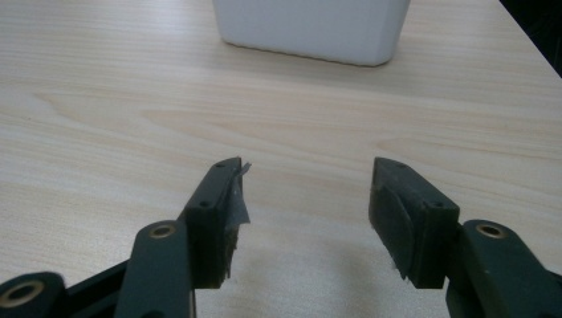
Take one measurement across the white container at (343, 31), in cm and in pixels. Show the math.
True size ~ 13.7 cm
Opposite edges: (220, 32), (399, 32)
Size in pixels = 399 - 220 = 179 px
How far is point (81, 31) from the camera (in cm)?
27.1
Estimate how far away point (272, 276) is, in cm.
11.8
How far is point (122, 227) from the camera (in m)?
0.134
